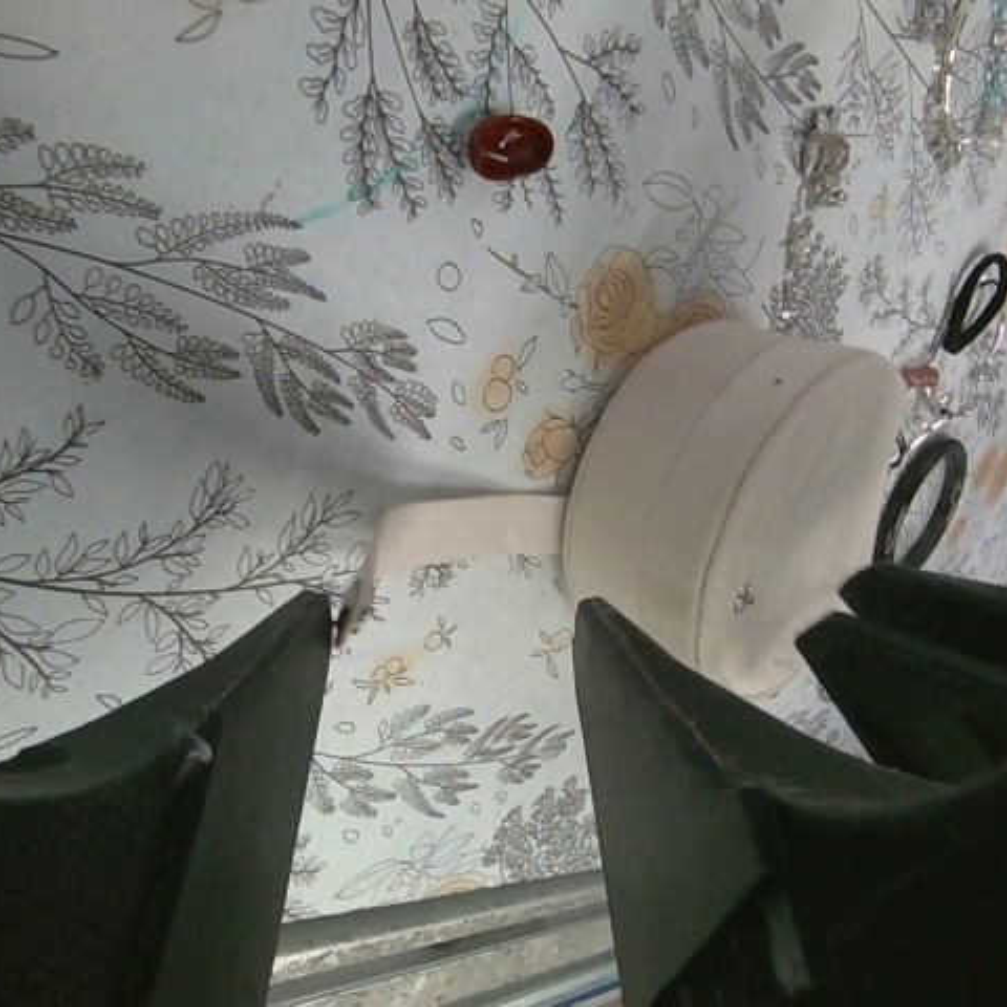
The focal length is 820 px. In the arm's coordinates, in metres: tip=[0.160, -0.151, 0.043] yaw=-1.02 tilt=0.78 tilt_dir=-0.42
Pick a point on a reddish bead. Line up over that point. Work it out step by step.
Reddish bead: pixel (510, 145)
Where the gripper would land: (331, 539)
Gap right in the image ~ 0.041 m
Gap up in the image ~ 0.076 m
Image right, in the arm's axes = (cos(yaw), sin(yaw)) = (cos(-1.02), sin(-1.02)) = (0.523, -0.852)
Image up, in the arm's axes = (-sin(yaw), cos(yaw)) = (0.852, 0.523)
Move = gap right * image right + gap up * image up = 0.041 * (0.523, -0.852) + 0.076 * (0.852, 0.523) = (0.086, 0.005) m
New position = tip + move = (0.160, -0.151) + (0.086, 0.005) = (0.246, -0.146) m
Length of the move = sqrt(0.086**2 + 0.005**2) = 0.086 m
Already lined up (within 0.02 m)? 0.086 >= 0.02, so no
